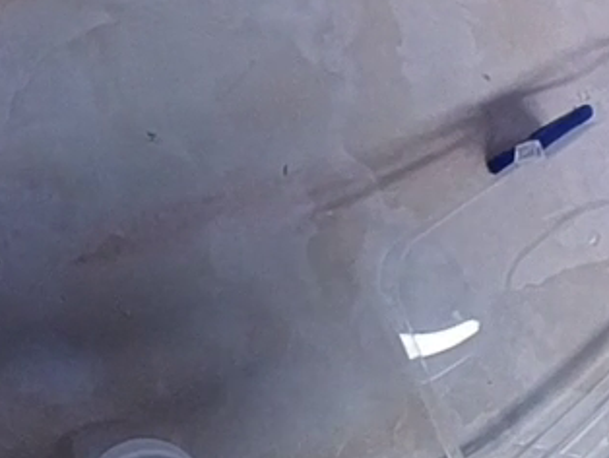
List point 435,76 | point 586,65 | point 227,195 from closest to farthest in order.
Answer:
point 227,195
point 435,76
point 586,65

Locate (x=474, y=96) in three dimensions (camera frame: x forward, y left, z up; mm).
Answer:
(174, -45, 34)

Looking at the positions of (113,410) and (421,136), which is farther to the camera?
(421,136)

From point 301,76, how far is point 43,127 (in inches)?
2.37

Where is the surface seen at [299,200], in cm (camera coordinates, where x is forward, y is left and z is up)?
(15.4, 0.1, 0.6)

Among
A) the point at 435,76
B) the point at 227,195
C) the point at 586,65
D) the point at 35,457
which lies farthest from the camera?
the point at 586,65

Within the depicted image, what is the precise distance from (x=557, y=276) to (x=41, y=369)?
131 millimetres

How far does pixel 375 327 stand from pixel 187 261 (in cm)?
4.6

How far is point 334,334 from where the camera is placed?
0.153m

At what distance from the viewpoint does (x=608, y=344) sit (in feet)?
0.593

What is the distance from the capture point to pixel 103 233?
0.138 m

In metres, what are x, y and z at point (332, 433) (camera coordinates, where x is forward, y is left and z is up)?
(0.150, -0.007, -0.046)

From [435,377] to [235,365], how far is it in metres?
0.049

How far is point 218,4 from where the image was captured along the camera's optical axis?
0.153 m

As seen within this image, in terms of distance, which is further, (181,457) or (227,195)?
(227,195)

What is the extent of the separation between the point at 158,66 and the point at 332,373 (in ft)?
0.258

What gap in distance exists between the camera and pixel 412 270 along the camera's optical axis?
6.37 inches

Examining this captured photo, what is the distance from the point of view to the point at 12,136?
0.439ft

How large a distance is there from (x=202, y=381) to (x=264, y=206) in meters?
0.040

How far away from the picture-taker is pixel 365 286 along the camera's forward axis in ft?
0.515

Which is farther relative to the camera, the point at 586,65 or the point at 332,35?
the point at 586,65

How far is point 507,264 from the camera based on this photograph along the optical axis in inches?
6.75

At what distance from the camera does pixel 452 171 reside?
6.65 inches
